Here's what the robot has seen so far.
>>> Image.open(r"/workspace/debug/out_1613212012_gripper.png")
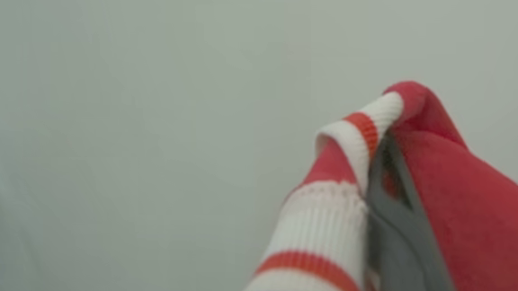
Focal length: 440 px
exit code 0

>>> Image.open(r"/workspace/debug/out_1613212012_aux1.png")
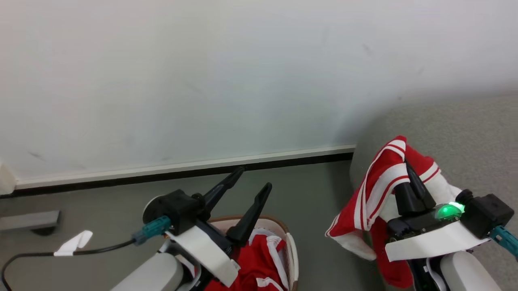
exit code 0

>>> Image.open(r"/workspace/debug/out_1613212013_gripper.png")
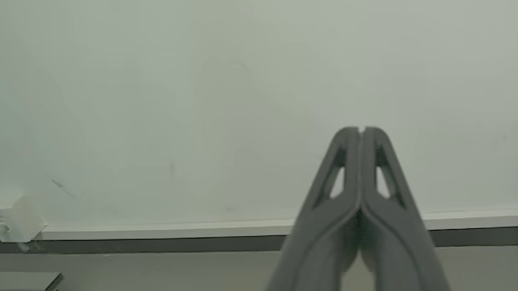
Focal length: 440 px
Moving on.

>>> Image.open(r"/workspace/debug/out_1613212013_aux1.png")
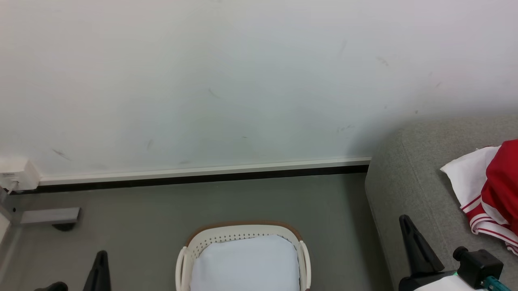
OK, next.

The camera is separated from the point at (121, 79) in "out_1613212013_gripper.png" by 0.763 meters.
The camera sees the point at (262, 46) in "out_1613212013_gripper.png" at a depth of 0.633 meters.
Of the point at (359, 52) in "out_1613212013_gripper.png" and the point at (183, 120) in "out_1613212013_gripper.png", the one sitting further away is the point at (183, 120) in "out_1613212013_gripper.png".
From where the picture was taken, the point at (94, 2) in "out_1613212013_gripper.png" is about 0.699 meters away.
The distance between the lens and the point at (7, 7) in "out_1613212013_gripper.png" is 0.768 meters.
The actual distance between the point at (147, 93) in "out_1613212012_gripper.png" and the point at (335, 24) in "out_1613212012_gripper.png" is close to 0.339 meters.
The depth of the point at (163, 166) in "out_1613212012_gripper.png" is 0.774 meters.
